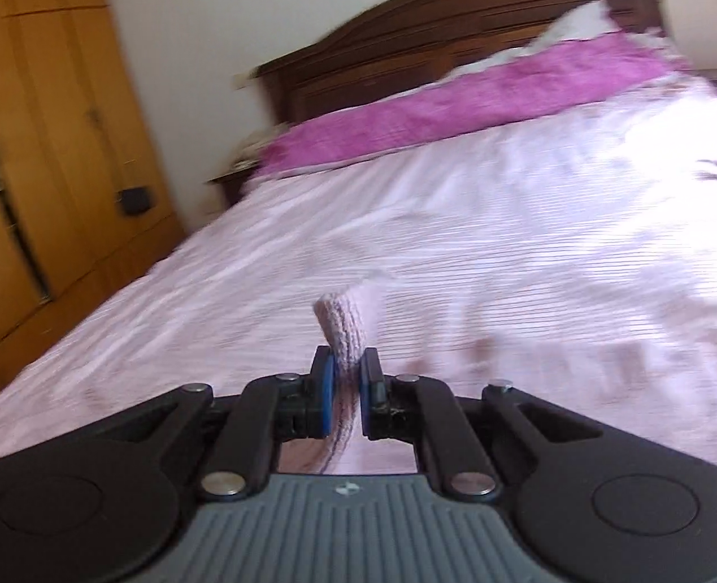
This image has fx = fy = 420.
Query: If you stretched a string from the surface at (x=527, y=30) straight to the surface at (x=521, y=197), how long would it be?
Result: Approximately 56.0 inches
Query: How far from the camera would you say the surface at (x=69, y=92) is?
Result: Approximately 70.0 inches
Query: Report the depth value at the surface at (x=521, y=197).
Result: Approximately 26.5 inches
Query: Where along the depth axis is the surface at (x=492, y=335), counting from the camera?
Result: Approximately 14.7 inches
